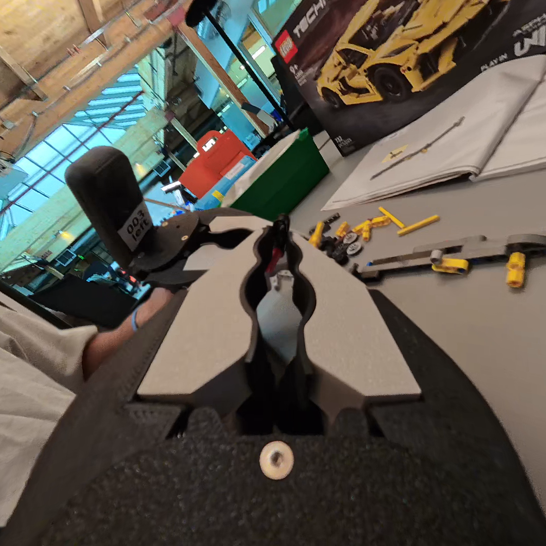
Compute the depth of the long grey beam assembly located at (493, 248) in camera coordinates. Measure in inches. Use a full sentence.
Relative to the camera, the long grey beam assembly located at (493, 248) sits at a depth of 7.4 in.

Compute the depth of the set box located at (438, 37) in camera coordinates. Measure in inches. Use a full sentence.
Relative to the camera, the set box located at (438, 37) sits at a depth of 14.8 in.

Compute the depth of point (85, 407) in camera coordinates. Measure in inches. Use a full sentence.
Relative to the camera, point (85, 407) sits at a depth of 2.5 in.

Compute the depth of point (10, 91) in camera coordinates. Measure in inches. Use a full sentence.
Relative to the camera, point (10, 91) sits at a depth of 153.8 in.

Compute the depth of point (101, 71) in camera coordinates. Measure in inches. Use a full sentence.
Relative to the camera, point (101, 71) sits at a depth of 171.8 in.

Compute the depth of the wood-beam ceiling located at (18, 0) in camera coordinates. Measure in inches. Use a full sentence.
Relative to the camera, the wood-beam ceiling located at (18, 0) sits at a depth of 120.3 in.

